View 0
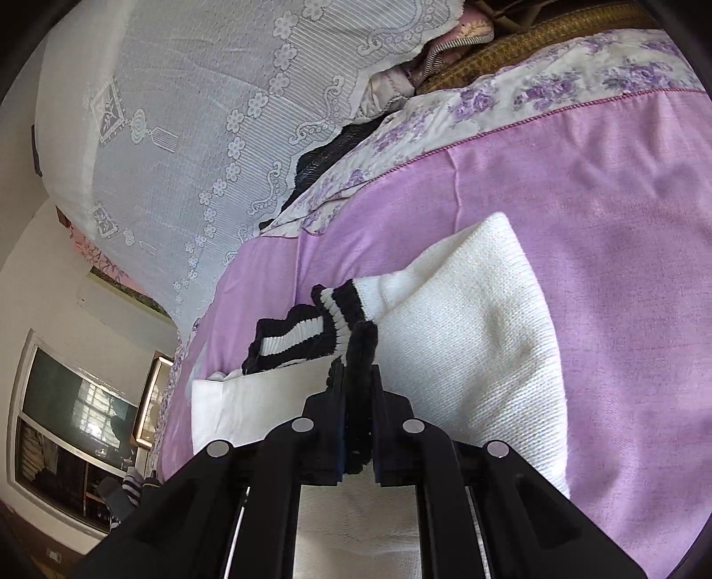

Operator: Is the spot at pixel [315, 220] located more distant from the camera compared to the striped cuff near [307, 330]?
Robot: yes
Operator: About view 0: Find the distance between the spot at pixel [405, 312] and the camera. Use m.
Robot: ~0.153 m
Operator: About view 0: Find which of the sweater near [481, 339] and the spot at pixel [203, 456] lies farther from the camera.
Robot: the sweater near [481, 339]
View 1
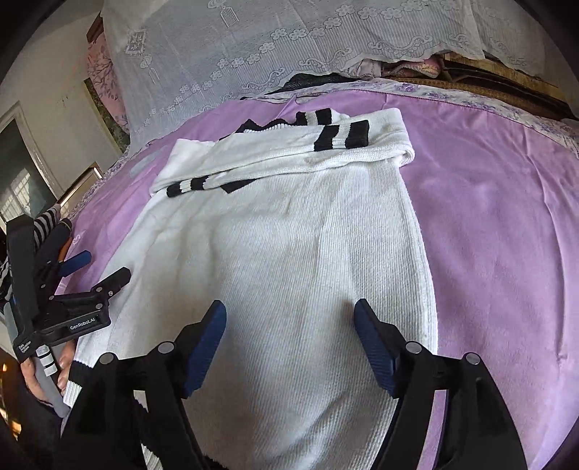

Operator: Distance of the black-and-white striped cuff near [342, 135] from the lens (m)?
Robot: ~0.240 m
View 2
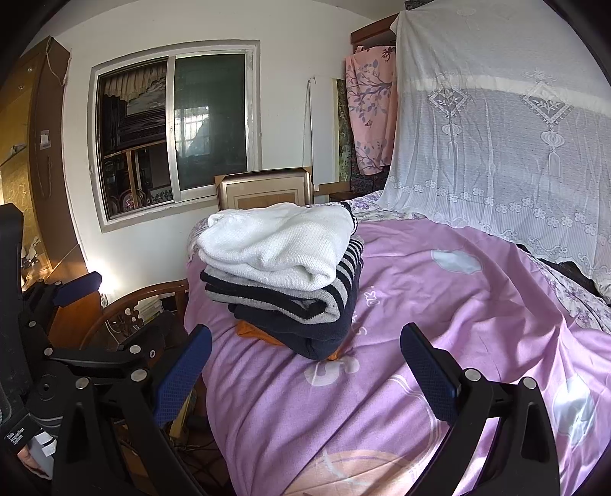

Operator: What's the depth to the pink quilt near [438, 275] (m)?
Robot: ~0.491 m
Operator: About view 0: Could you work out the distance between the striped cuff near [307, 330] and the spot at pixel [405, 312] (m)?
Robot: ~0.125 m
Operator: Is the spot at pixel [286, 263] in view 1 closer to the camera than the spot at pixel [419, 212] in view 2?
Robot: yes
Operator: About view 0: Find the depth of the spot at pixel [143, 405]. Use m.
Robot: ~1.211 m
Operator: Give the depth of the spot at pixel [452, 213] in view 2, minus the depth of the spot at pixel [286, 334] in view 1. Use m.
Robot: 0.690 m
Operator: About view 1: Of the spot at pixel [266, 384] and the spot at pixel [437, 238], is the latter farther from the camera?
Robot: yes
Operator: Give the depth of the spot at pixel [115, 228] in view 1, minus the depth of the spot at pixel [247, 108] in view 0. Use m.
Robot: -0.107 m
